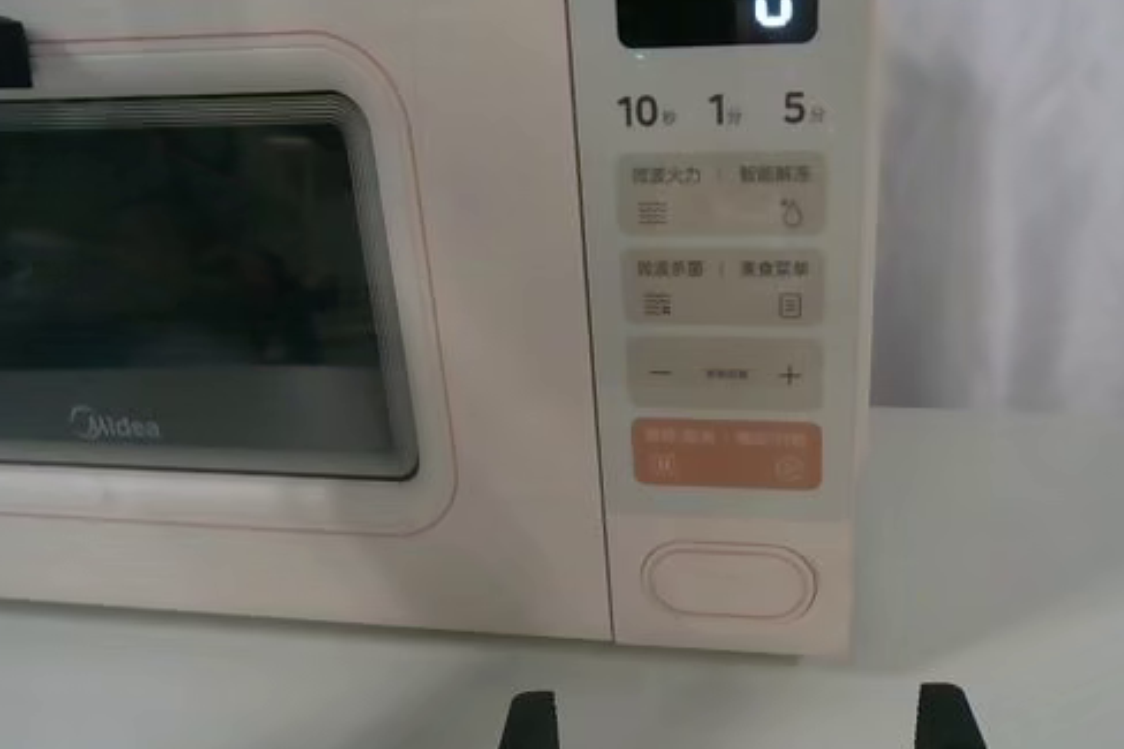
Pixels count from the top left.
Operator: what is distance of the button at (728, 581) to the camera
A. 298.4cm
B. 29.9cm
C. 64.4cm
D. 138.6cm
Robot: B
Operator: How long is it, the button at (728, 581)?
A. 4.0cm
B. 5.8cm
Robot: B
